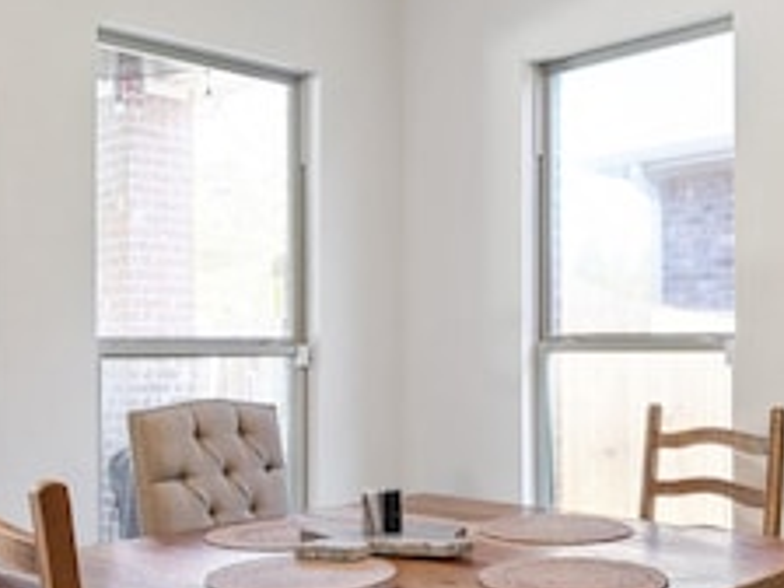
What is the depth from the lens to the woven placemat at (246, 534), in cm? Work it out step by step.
Edges: (205, 542), (302, 533)
Real size parallel to the image plane ≈ 21.4 cm
Apparent size = sqrt((302 - 205)^2 + (542 - 533)^2) = 97 px
Focal length ≈ 1010 px
Depth = focal length * real size / apparent size = 1010 * 21.4 / 97 = 222.8 cm
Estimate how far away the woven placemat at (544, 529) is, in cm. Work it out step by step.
Edges: (476, 529), (634, 529)
Real size parallel to the image plane ≈ 36.0 cm
Apparent size = 634 - 476 = 158 px
Depth = focal length * real size / apparent size = 1010 * 36.0 / 158 = 230.1 cm
